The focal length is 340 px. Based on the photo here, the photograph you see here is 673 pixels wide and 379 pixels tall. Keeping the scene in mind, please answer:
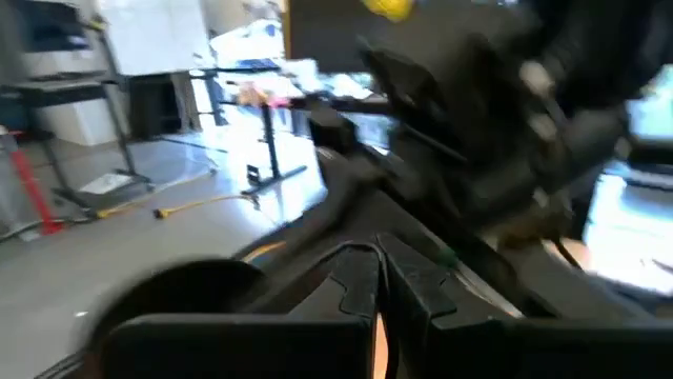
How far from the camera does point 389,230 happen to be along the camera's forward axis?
0.415ft

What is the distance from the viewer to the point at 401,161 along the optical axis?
0.508 feet

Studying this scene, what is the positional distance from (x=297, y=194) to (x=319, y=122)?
2.829m

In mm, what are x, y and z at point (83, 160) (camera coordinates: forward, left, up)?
(3710, 2819, 358)

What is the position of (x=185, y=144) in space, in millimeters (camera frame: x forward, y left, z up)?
(4531, 2057, 645)

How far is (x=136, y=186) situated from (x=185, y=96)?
1811 millimetres

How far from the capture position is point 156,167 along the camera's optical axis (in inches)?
147.75

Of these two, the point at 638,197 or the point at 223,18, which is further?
the point at 223,18

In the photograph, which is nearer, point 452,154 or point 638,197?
point 452,154

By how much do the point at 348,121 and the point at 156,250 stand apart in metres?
2.425

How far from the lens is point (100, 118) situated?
3.945m

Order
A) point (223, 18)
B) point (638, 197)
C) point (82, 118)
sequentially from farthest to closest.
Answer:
point (223, 18)
point (82, 118)
point (638, 197)

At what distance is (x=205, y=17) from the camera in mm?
4170

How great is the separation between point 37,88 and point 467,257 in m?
3.425

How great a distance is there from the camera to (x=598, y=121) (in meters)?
0.159

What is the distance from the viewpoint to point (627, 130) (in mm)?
163

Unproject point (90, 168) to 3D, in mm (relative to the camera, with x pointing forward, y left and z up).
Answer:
(3437, 2535, 246)

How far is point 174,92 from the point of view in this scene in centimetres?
433.6

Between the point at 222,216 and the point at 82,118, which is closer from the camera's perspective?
the point at 222,216

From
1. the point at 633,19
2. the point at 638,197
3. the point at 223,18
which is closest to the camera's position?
the point at 633,19

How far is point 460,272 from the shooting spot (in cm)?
12.6

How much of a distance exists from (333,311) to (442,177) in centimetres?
9.5

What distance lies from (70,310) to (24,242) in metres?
1.180
